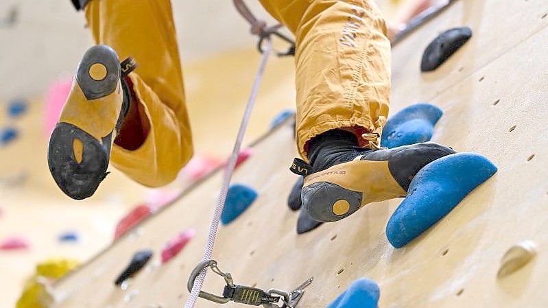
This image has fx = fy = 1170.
Straight-line distance, the large blue climbing hold at pixel 437,194 to the ankle cuff of pants at pixel 334,125 (cm)?
20
Camera distance of point 503,237 (cm)?
158
How far does the camera sit from the black sock at pixel 332,149 (cm)?
182
I want to know how far point 328,10 is from the camera. Measure in cm.
197
Please compute the straight-line distance between the climbing shoe at pixel 357,173 and the black sock at pixel 332,149. Measure in cm.
9
